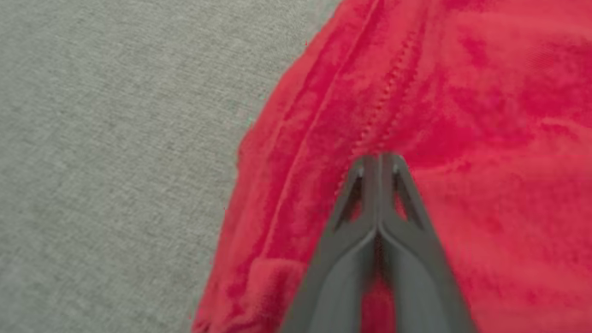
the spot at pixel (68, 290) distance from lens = 0.131 meters
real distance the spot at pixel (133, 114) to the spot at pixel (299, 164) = 0.087 meters
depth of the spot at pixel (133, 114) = 0.166 meters
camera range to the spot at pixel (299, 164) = 0.106 meters
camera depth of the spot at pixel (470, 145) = 0.108 meters
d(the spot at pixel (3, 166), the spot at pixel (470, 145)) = 0.154 meters
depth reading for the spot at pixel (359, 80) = 0.109 meters
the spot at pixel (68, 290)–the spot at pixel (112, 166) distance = 0.041 meters
